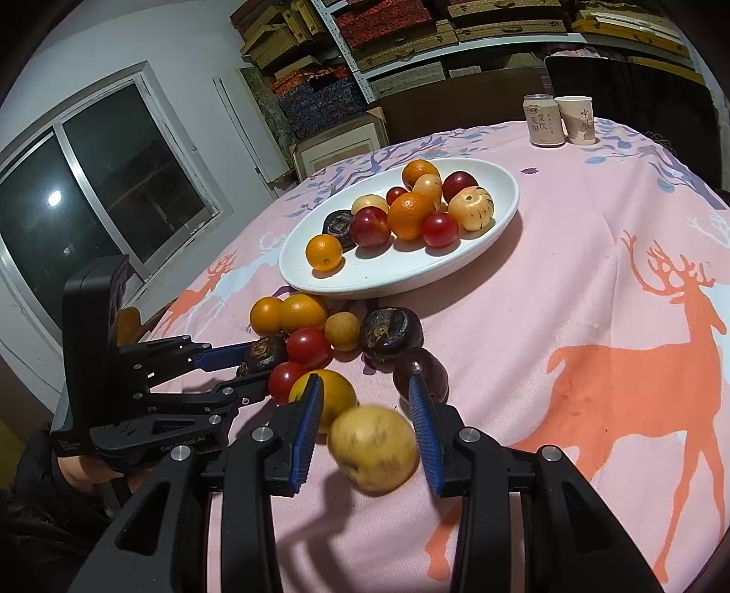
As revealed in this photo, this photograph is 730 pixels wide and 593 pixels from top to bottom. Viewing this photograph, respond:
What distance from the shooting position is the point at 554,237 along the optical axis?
0.624ft

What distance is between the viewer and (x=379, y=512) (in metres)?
0.11

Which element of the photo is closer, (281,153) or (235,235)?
(235,235)

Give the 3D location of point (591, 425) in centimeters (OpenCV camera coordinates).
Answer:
(10.8, 5.5, 9.4)

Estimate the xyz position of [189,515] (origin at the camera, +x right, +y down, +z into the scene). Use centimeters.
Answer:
(-4.3, 5.0, 4.5)

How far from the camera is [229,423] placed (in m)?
0.14

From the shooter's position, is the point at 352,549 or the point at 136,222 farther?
the point at 136,222

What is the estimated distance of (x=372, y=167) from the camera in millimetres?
567

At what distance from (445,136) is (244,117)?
1.39 meters

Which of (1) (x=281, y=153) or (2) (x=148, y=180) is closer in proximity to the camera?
(2) (x=148, y=180)

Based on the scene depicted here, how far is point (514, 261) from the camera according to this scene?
192 millimetres

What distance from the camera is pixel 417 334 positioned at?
16.9cm

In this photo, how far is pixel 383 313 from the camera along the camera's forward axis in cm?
18.1

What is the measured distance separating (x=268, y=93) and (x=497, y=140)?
1.67 metres

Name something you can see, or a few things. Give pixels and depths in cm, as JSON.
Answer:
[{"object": "yellow fruit", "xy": [374, 449], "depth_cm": 10.5}]

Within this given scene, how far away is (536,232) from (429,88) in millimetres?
1290

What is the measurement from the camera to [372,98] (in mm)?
1182

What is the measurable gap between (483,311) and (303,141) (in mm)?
1746
